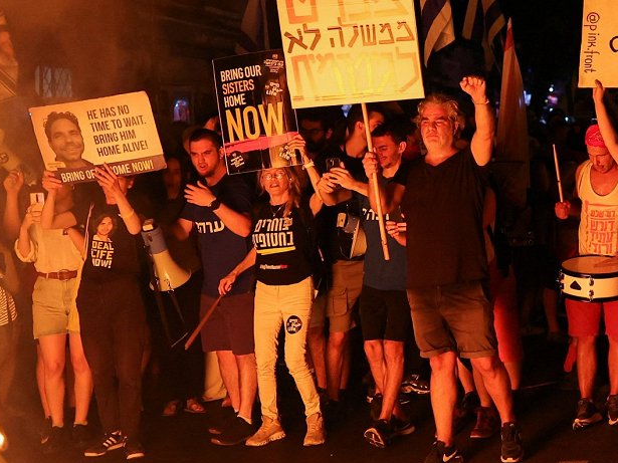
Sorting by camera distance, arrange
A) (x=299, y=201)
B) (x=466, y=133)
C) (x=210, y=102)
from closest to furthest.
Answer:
(x=299, y=201) → (x=466, y=133) → (x=210, y=102)

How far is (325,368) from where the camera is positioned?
27.2ft

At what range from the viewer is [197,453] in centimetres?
748

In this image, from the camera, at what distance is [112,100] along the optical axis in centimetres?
774

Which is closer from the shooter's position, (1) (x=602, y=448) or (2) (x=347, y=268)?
(1) (x=602, y=448)

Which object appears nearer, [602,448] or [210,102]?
[602,448]

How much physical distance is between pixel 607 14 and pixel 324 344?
301 centimetres

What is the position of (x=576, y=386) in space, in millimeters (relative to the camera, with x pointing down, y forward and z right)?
(1134, 8498, 1959)

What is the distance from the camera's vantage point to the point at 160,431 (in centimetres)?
814

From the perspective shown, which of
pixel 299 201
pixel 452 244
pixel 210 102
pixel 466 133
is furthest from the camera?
pixel 210 102

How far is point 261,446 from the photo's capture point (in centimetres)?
751

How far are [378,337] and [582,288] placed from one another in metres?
1.32

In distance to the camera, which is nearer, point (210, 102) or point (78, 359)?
point (78, 359)

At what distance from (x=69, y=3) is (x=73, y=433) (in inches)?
172

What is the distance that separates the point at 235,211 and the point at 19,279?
1.60 metres

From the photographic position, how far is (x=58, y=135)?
25.4 feet

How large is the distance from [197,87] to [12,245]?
1201 centimetres

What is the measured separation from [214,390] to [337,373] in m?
0.99

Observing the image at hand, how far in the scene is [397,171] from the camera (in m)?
6.92

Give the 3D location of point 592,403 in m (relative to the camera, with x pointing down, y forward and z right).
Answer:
(1.11, 7.46, 1.82)

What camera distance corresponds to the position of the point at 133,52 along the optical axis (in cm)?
1421

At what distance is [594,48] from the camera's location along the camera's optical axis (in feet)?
24.4

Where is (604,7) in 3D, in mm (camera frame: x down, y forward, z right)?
(-1457, 7455, 1921)
